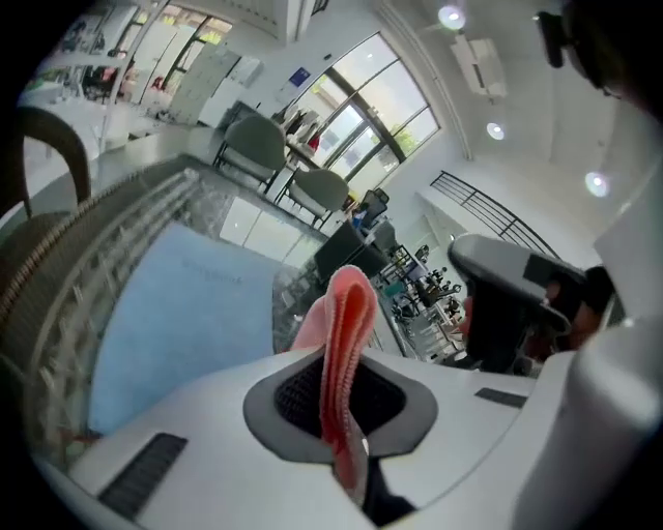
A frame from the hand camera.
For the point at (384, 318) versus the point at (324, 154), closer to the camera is the point at (384, 318).
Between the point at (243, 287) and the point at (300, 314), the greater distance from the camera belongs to the point at (300, 314).
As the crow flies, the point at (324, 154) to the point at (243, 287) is 5.03 m.
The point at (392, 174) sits 4.49 m from the camera.
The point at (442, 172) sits 4.58 m from the camera.
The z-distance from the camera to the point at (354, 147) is 3.99 m.
